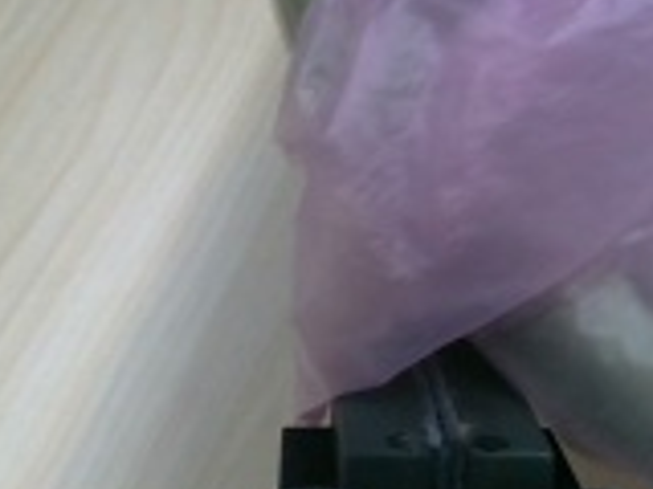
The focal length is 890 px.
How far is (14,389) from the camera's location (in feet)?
0.935

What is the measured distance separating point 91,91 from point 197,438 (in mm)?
152

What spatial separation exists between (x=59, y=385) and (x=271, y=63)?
0.151 m

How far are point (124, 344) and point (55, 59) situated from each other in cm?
13.4

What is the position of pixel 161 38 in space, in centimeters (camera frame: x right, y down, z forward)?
(-6.7, -8.2, 36.6)

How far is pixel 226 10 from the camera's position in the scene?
37.2 cm

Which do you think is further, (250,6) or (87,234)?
(250,6)

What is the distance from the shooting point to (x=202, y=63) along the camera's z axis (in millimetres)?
358

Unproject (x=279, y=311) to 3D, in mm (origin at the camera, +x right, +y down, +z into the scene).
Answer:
(-16, 23, 296)

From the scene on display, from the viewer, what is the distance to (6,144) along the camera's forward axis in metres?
0.340

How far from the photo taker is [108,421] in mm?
277

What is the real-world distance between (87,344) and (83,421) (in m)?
0.027

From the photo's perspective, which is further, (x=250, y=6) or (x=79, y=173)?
(x=250, y=6)

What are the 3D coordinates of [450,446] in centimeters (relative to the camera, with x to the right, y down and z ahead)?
(1.2, 2.0, 8.5)

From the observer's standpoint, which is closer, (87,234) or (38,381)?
(38,381)

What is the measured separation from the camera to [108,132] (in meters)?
0.341

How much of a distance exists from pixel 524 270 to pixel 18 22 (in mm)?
326

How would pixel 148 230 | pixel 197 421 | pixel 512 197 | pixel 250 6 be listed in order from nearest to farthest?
pixel 512 197 < pixel 197 421 < pixel 148 230 < pixel 250 6

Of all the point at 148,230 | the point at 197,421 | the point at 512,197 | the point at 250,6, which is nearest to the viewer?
the point at 512,197

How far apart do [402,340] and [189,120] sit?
253mm

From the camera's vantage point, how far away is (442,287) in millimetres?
100

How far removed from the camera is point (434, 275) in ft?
0.327

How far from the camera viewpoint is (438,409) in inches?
3.68
